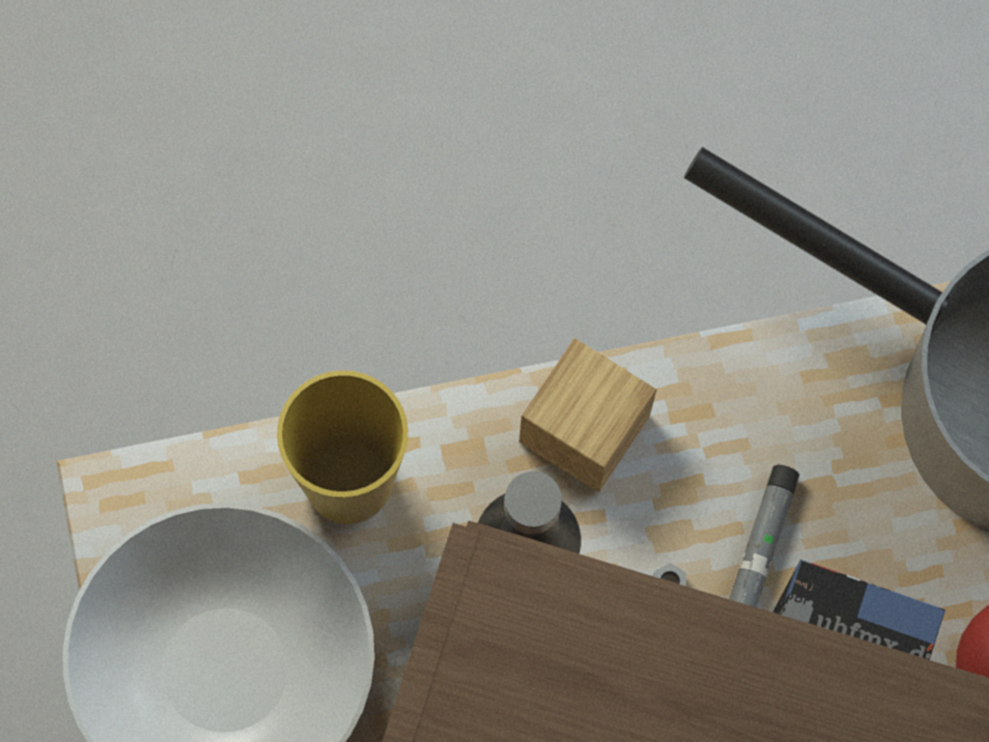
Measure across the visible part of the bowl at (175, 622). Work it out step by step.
Physical size ≈ 17.7 cm
Edge pixels: (67, 622), (370, 622)
Size in the image = 370 − 67 = 303 px
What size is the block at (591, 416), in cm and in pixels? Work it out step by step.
Physical size ≈ 6.4 cm
Edge pixels: (542, 386), (631, 442)
Size in the image = √((631 − 542)² + (442 − 386)²) = 105 px
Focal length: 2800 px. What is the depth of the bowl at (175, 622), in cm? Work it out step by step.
Distance = focal length × physical size ÷ size in the image = 2800 × 17.7 ÷ 303 = 163.6 cm
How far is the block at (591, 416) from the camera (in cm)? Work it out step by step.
Distance = focal length × physical size ÷ size in the image = 2800 × 6.4 ÷ 105 = 170.7 cm
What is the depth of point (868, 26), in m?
2.479
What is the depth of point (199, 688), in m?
1.677
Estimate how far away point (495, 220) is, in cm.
241.9
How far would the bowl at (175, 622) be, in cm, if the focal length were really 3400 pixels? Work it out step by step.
Distance = focal length × physical size ÷ size in the image = 3400 × 17.7 ÷ 303 = 198.6 cm
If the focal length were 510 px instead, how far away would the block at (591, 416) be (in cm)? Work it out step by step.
Distance = focal length × physical size ÷ size in the image = 510 × 6.4 ÷ 105 = 31.1 cm
